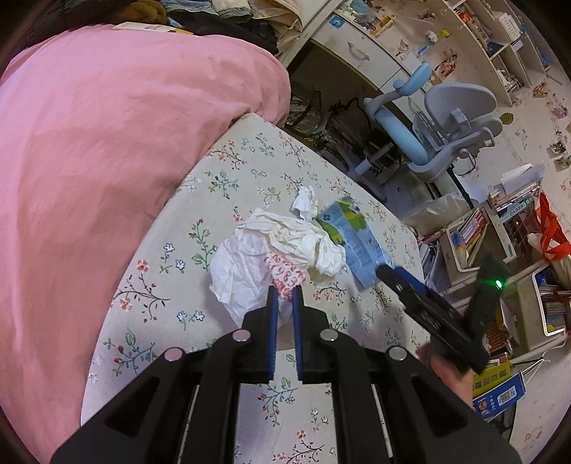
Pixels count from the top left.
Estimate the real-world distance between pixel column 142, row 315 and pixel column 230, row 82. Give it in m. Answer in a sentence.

A straight line from pixel column 142, row 315 to pixel column 230, row 82 would be 0.372 meters long.

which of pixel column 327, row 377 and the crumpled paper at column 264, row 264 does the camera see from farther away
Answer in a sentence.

Comparing how far pixel column 327, row 377 and the crumpled paper at column 264, row 264 are from the camera, the farther is the crumpled paper at column 264, row 264.

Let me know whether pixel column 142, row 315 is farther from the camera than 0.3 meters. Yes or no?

no

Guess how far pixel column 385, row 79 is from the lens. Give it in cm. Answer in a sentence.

Along the camera's viewing axis, pixel column 385, row 79 is 77.0 centimeters out.

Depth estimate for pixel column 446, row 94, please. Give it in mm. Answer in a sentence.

From the viewpoint of this photo, pixel column 446, row 94 is 487 millimeters away.

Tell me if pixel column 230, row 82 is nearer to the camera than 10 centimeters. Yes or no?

no

